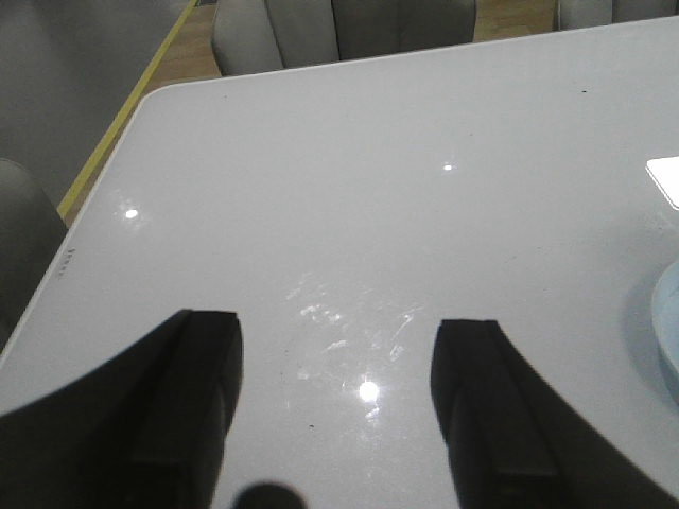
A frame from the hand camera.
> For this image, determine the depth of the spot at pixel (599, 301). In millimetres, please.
Around 423 mm.
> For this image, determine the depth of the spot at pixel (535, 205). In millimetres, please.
Around 517 mm.
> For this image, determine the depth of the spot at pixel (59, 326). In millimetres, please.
Around 493 mm.
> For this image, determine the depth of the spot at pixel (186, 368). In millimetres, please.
Around 91 mm.
